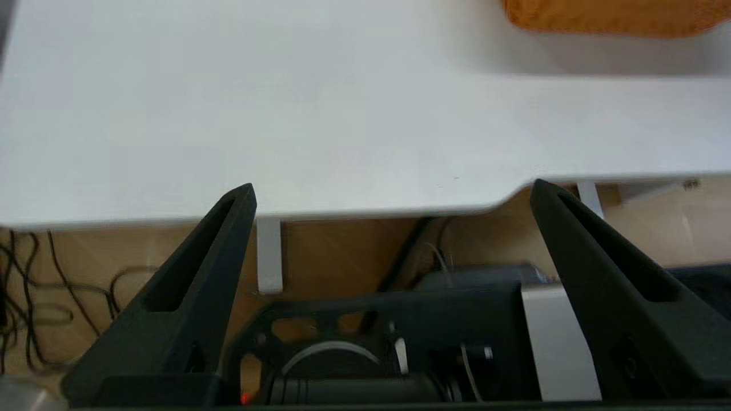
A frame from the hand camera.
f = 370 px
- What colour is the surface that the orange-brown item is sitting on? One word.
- White
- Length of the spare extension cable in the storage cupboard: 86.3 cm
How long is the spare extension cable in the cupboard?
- The spare extension cable is 86.3 cm long.
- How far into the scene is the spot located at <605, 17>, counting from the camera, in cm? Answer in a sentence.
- The distance between the lens and the spot located at <605, 17> is 38.1 centimetres.
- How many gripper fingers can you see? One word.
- Two
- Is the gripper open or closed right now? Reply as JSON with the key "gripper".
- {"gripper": "open"}
